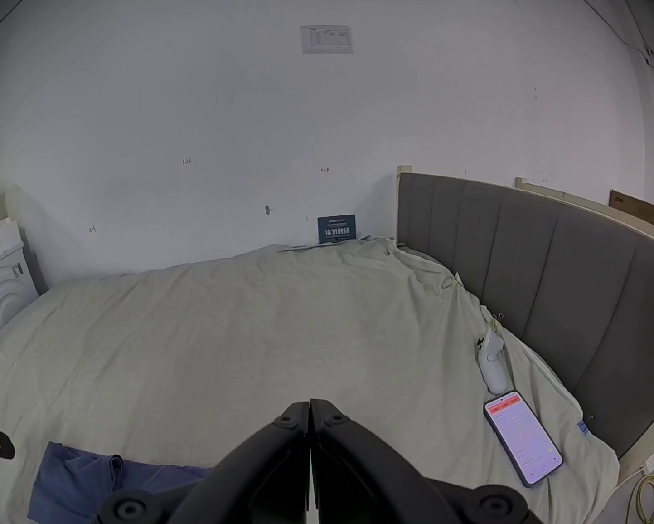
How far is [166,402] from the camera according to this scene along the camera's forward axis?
357mm

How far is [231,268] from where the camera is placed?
93.9 cm

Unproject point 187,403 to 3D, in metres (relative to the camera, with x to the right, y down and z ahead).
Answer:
(-0.245, 0.243, 0.363)

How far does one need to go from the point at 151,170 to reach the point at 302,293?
950 mm

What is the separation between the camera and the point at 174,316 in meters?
0.625

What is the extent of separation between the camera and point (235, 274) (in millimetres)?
874

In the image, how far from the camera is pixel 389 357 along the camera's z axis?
1.480 feet

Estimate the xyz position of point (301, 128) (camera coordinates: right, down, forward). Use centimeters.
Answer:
(-10.5, -58.6, 103.5)

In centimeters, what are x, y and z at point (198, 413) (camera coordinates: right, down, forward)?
(-21.6, 24.9, 34.5)

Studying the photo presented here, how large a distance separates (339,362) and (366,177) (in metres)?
0.918

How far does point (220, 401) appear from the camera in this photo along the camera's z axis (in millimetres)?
371

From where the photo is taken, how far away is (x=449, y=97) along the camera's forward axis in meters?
1.047

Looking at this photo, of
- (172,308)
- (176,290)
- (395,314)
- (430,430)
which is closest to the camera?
(430,430)

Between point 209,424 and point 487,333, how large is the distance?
0.512 meters

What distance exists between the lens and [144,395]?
0.365 m

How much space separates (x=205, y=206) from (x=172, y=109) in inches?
19.60

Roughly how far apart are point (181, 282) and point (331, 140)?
0.848 meters

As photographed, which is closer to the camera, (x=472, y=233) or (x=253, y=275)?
(x=472, y=233)

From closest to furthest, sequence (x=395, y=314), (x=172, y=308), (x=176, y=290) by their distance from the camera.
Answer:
(x=395, y=314)
(x=172, y=308)
(x=176, y=290)

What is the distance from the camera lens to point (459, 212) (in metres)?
0.647

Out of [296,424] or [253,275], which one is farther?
[253,275]

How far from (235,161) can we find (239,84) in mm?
357

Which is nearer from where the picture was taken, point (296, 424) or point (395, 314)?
point (296, 424)
